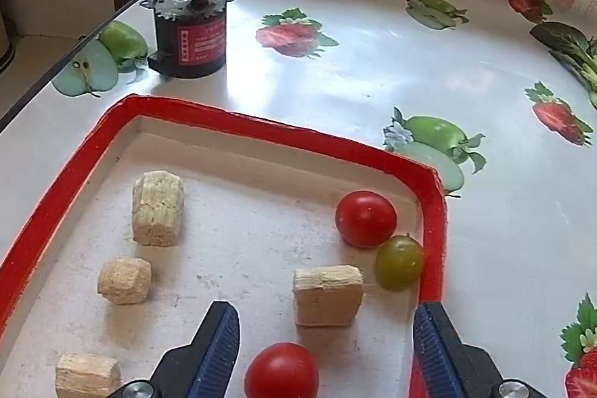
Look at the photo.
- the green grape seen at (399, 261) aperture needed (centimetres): 2.6
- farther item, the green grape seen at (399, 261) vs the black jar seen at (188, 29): black jar
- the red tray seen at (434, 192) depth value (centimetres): 23.5
